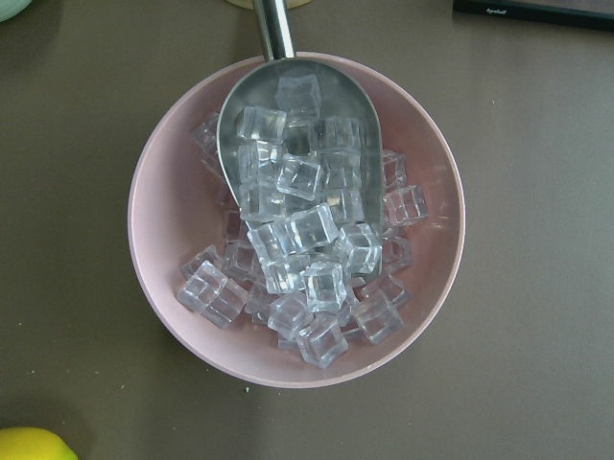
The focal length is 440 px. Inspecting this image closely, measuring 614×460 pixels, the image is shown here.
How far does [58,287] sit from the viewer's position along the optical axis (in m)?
0.357

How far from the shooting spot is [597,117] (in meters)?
0.361

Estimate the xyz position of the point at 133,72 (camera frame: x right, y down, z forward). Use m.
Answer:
(-0.145, -0.130, 0.370)

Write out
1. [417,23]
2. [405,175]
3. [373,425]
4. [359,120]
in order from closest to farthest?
1. [359,120]
2. [405,175]
3. [373,425]
4. [417,23]

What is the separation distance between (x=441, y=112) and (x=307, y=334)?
0.703ft

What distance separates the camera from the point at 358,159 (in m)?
0.270

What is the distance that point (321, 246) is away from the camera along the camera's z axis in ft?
0.879

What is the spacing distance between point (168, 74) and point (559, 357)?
0.390 m

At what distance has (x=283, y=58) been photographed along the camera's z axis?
0.811ft

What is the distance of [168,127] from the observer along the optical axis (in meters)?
0.270

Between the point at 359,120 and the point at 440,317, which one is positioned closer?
the point at 359,120

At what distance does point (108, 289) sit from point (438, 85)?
31.6 centimetres

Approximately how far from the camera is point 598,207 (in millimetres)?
356

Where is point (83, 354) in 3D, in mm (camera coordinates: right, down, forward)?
(-179, 100, 353)

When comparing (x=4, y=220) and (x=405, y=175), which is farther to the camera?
(x=4, y=220)

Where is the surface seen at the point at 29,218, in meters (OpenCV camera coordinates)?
(-0.228, -0.009, 0.362)

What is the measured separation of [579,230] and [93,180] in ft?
1.298

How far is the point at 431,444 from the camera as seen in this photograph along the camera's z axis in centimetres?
34.4

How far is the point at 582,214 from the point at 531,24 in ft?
0.534

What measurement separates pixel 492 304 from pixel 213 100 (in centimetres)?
26.0

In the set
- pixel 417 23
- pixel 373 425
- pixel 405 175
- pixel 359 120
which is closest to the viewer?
pixel 359 120

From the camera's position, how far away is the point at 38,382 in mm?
351
